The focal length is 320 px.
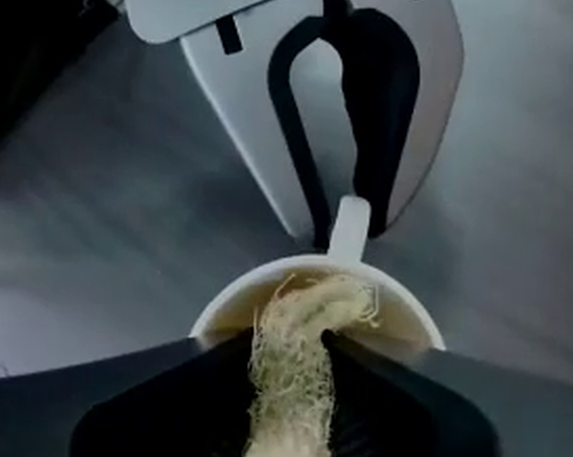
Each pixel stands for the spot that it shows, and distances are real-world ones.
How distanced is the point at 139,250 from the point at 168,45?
7.26 inches

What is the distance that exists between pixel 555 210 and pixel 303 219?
0.200 m

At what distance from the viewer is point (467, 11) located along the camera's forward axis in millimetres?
246

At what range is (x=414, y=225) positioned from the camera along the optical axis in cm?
19.8

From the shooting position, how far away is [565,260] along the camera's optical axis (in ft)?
0.604

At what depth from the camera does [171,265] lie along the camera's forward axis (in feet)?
0.648

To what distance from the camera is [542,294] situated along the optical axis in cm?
18.1

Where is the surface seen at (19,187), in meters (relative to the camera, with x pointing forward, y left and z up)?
(0.218, 0.222, 0.026)

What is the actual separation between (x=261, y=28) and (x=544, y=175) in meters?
0.235

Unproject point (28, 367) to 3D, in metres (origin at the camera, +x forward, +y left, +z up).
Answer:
(0.184, 0.179, -0.105)

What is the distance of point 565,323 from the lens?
0.174 m

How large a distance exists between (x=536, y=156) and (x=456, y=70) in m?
0.163

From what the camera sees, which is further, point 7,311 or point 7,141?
point 7,141

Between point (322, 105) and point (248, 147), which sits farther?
point (322, 105)

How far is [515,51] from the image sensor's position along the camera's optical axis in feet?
0.761

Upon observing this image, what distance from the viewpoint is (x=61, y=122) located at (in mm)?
231

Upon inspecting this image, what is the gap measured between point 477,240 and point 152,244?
0.213 metres

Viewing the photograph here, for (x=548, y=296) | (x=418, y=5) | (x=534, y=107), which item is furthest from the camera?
(x=534, y=107)

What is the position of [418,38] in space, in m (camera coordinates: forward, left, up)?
(0.095, -0.048, 0.066)

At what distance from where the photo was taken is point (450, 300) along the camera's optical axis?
0.185 meters

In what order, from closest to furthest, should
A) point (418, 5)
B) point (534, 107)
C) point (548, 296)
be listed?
point (418, 5)
point (548, 296)
point (534, 107)

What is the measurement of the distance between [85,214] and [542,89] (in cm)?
39.2

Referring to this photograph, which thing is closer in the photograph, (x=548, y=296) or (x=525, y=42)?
(x=548, y=296)
